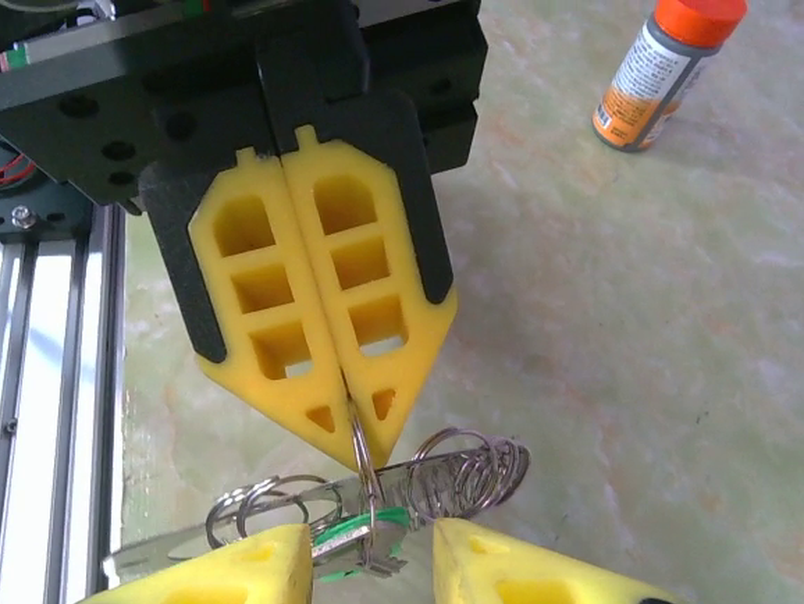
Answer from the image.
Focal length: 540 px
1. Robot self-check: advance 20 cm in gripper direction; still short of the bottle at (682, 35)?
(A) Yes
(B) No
A
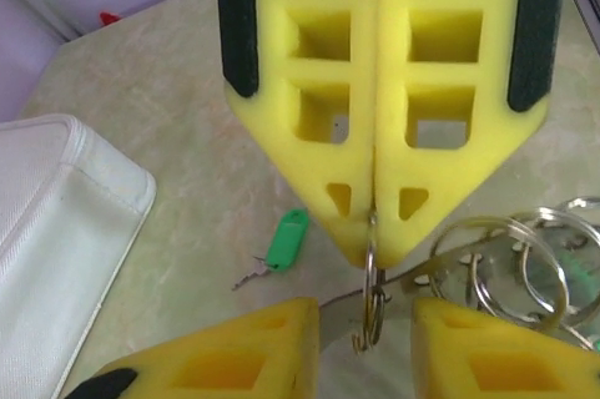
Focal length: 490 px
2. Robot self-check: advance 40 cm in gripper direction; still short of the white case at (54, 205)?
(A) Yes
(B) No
B
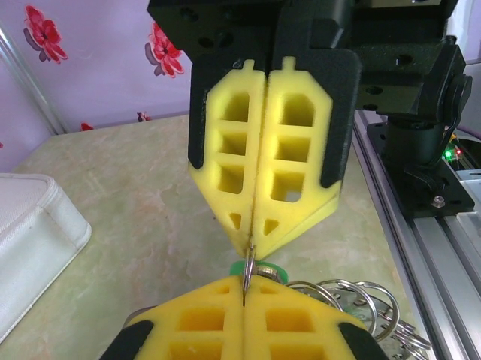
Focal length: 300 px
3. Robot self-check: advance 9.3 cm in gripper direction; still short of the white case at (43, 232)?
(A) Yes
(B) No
A
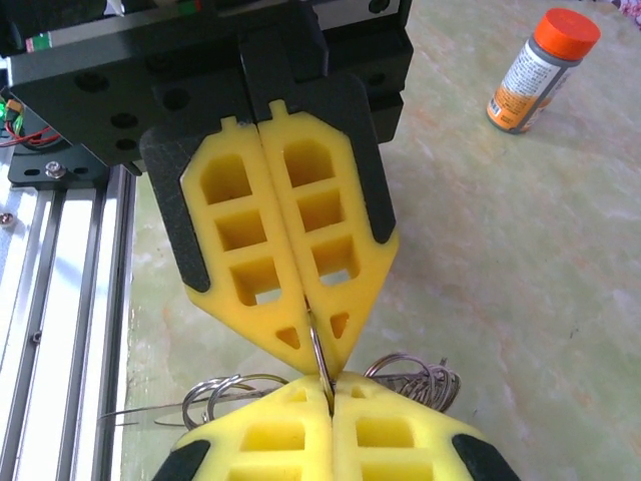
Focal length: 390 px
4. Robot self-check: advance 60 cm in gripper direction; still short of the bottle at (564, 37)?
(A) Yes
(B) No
B
